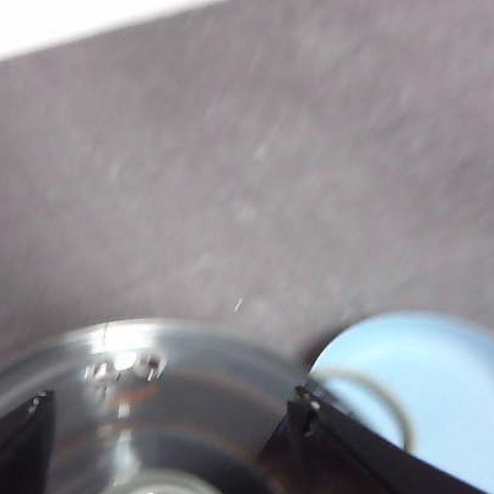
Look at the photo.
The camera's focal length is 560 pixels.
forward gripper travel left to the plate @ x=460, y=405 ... 255 millimeters.
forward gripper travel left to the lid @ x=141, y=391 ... 153 millimeters.
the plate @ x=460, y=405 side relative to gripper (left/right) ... Right.
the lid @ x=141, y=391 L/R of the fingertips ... Left.
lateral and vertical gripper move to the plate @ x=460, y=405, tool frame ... Right: 218 millimeters; down: 156 millimeters.
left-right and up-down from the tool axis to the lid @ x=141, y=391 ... Left: 17 millimeters; down: 85 millimeters.
